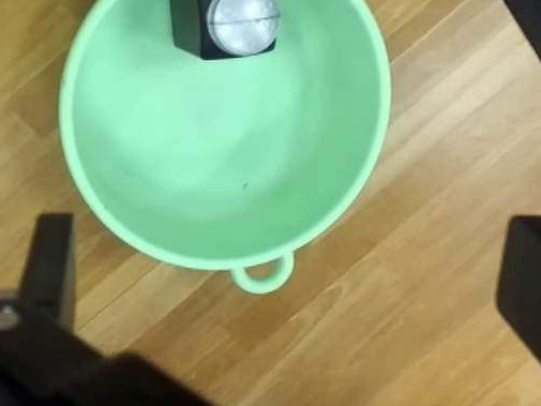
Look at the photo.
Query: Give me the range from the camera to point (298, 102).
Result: 42.2 cm
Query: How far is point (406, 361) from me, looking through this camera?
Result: 49.6 cm
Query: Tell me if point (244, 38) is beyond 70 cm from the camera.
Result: no
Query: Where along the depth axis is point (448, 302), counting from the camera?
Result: 49.2 cm
